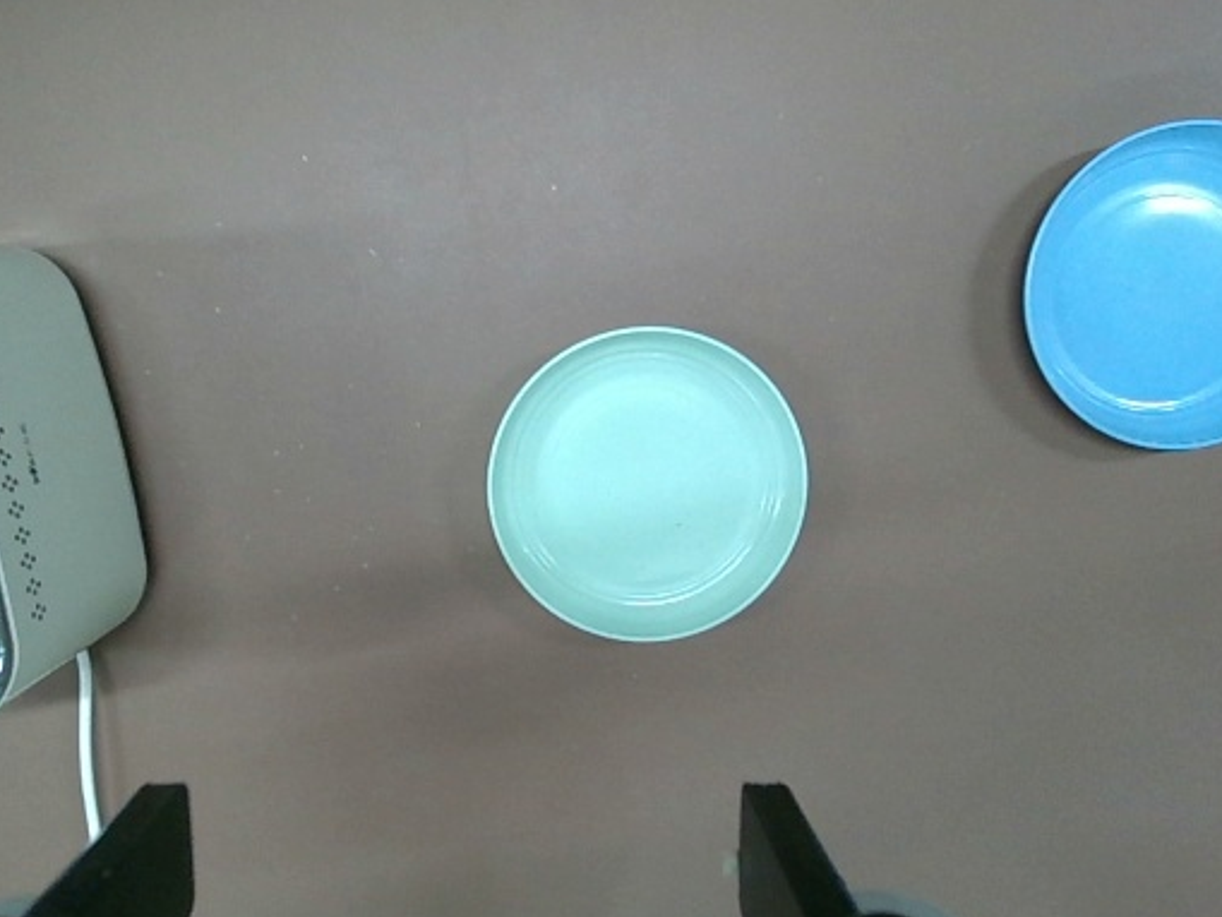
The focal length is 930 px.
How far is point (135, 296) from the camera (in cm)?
58.9
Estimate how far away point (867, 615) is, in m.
0.614
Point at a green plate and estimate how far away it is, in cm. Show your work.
Position in the image: (649, 483)
Opposite edges: (488, 484), (807, 484)
Apparent span = 807 − 488 = 319 px
True span ≈ 20.1 cm
Depth = focal length × true span ÷ apparent span = 930 × 20.1 ÷ 319 = 58.6 cm
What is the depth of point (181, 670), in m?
0.622
